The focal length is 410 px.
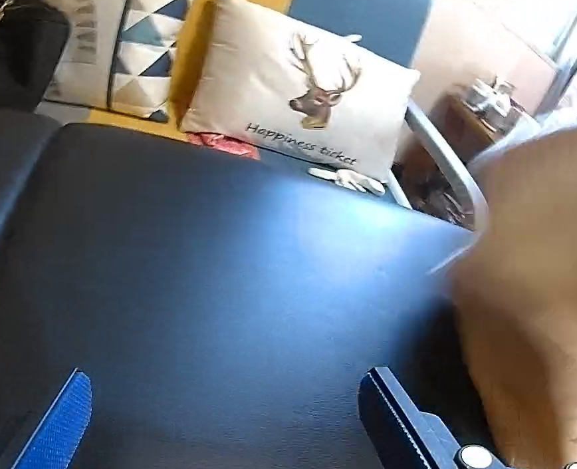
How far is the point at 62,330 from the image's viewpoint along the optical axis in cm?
26.8

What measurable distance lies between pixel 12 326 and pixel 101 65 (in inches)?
26.24

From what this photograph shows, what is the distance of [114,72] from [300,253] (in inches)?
23.59

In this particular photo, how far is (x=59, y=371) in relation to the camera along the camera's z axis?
9.64 inches

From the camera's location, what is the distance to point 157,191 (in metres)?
0.415

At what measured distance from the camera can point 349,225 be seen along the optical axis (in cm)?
51.4

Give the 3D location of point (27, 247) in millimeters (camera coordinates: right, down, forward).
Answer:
(-226, 8, 305)

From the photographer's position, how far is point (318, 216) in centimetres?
50.0

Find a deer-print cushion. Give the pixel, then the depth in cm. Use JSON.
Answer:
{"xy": [299, 90], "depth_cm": 84.5}

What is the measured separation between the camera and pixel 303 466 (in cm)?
27.7

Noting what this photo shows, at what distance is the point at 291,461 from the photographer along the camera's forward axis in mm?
276

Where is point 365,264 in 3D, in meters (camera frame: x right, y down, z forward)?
(0.092, 0.034, 0.480)

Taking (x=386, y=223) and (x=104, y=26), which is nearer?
(x=386, y=223)

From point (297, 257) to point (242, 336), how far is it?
128 millimetres

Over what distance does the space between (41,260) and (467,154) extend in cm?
143.0

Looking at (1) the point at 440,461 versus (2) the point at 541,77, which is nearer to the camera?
(1) the point at 440,461

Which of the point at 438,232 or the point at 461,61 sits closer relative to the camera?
the point at 438,232

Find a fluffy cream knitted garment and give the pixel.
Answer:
(555, 273)

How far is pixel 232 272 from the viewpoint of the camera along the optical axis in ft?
1.247
